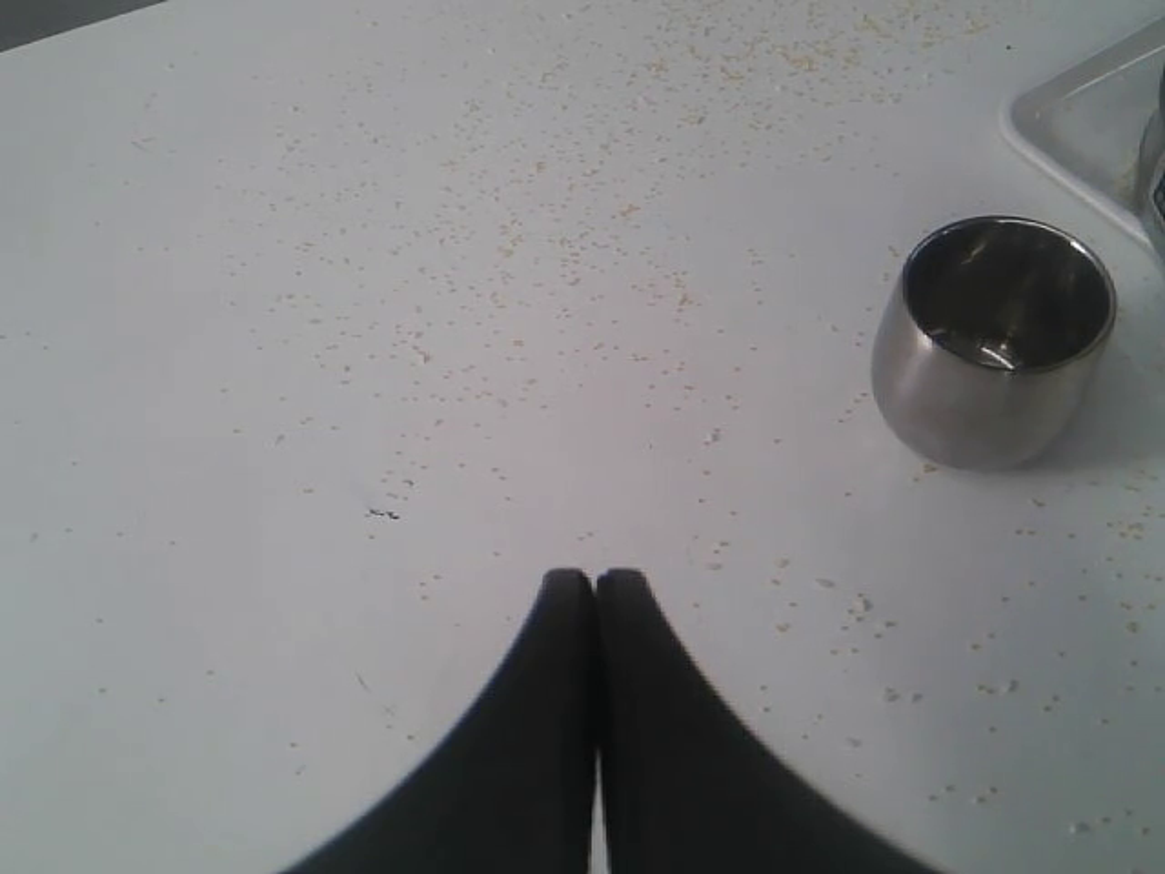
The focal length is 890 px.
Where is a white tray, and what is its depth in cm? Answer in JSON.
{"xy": [1078, 126], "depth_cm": 43.0}
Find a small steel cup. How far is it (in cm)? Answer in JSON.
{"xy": [996, 323], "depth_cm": 34.3}
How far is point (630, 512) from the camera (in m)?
0.36
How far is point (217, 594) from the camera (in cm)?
36.3
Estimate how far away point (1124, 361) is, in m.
0.36
